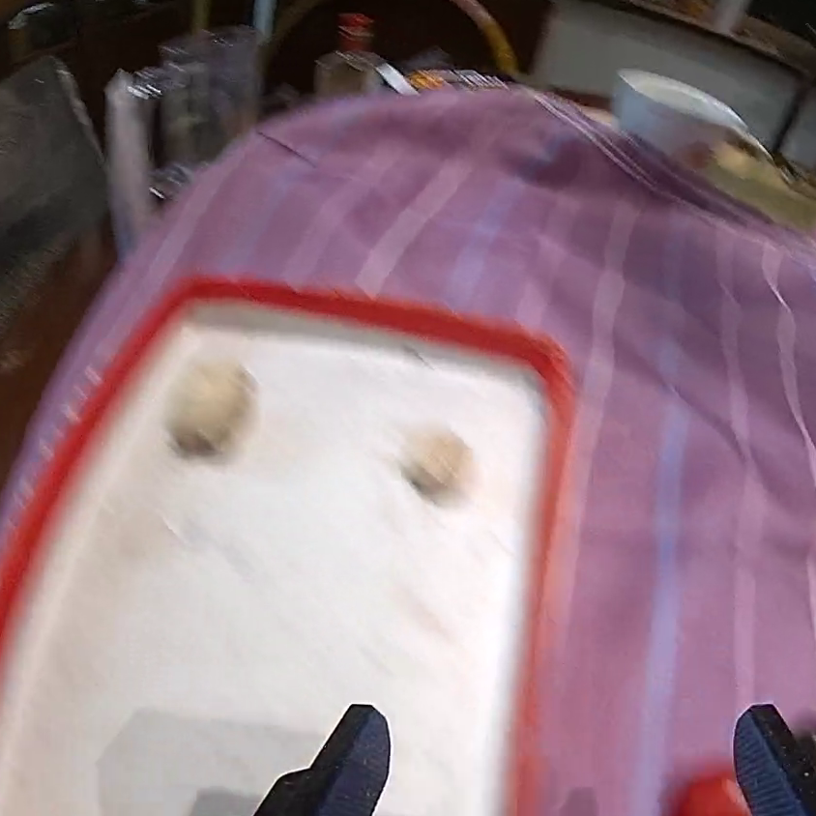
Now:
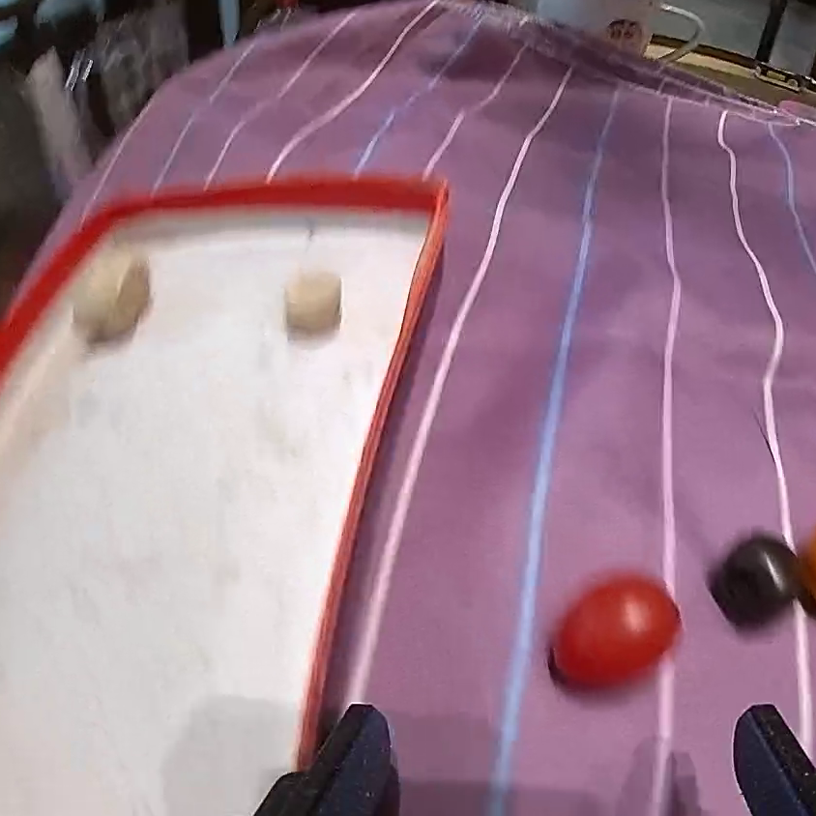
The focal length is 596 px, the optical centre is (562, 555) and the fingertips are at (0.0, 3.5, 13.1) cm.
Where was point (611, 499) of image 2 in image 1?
[703, 689]
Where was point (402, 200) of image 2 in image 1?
[517, 351]
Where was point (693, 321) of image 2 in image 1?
[761, 507]
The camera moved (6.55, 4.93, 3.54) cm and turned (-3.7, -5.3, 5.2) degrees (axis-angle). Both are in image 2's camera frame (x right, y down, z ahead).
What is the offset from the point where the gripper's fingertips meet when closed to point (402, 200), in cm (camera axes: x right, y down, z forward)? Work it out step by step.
Same point in image 1: (517, 351)
Lens distortion: too large to triangulate
Depth by eye ≈ 23.2 cm
Right of the camera ≈ -7.4 cm
Down from the camera ≈ -16.4 cm
Offset = (right, down, depth) − fingertips = (-7.4, -16.4, 23.2) − (0.0, 3.5, 13.1) = (-7.4, -19.9, 10.1) cm
Is that point where the fingertips would close? no
